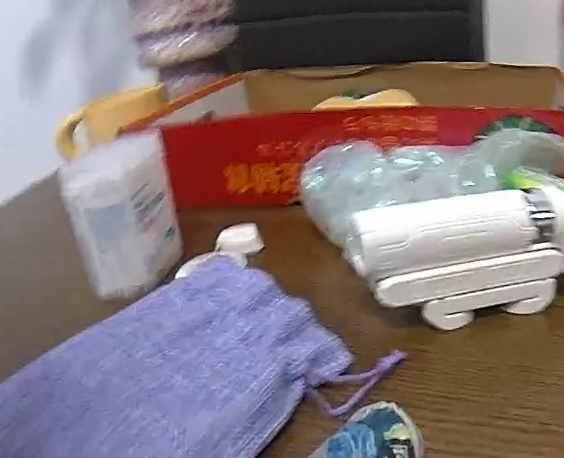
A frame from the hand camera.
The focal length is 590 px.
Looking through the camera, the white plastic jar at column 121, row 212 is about 31 centimeters away.
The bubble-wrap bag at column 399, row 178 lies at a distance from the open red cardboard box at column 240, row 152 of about 13 centimeters.
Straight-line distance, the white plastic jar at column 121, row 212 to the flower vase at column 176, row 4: 42 centimeters.
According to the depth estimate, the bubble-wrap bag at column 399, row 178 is 32 centimeters from the camera.
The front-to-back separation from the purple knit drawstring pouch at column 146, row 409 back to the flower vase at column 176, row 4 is 45 centimeters.
